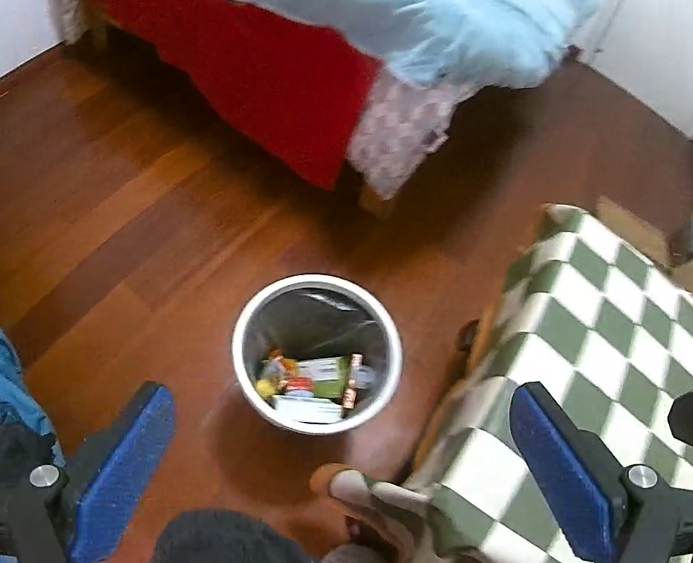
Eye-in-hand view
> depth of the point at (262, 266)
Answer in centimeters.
Its depth is about 101.3 centimeters.
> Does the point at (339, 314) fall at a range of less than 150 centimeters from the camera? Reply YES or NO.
YES.
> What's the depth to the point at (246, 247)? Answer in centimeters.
Somewhere near 103.0 centimeters.
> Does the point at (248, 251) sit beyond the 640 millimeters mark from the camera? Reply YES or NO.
YES.
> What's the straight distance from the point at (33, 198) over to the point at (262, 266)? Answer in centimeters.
I'd say 71.8 centimeters.
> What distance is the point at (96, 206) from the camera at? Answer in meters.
1.008 meters, roughly.
